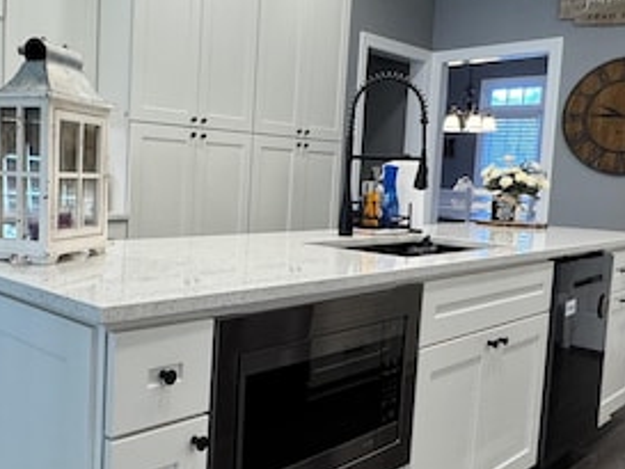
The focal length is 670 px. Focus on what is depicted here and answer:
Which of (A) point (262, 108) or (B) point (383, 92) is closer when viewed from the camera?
(A) point (262, 108)

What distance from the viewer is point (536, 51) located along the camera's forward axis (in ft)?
17.3

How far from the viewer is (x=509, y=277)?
2327 mm

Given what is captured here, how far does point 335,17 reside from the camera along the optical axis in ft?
15.1

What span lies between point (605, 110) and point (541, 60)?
11.3 feet

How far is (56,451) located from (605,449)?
108 inches

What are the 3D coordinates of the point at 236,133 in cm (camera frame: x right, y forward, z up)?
(-47, 400, 60)

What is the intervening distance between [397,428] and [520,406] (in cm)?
82

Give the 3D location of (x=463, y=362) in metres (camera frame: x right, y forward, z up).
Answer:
(0.43, 2.12, -0.38)

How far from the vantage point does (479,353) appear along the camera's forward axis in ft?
7.19

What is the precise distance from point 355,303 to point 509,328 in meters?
0.92

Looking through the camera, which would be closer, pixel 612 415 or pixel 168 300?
pixel 168 300

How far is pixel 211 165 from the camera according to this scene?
3.86 m

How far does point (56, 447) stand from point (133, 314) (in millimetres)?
328

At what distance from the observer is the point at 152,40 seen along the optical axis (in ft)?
11.3

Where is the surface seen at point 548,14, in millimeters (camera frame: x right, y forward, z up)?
(1620, 5191, 1569)

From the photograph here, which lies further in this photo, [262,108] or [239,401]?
[262,108]

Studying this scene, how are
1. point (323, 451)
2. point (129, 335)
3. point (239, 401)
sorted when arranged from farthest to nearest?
point (323, 451), point (239, 401), point (129, 335)

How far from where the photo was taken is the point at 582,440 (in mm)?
2954

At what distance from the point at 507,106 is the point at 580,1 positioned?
3.56 metres

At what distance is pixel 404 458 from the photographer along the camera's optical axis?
1901mm

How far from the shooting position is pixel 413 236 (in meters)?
2.64

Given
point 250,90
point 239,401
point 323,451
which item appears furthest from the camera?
point 250,90
